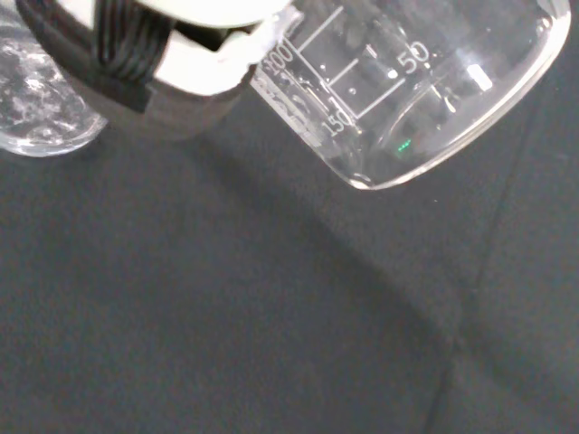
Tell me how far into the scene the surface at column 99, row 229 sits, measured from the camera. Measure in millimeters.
236 millimeters
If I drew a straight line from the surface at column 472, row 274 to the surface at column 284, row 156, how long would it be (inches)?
5.8 inches
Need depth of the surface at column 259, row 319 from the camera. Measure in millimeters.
265 millimeters
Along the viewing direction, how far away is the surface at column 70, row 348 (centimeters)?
21.8 centimeters
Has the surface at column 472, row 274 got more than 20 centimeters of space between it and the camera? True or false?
True
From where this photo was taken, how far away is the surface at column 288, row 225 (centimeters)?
28.8 centimeters
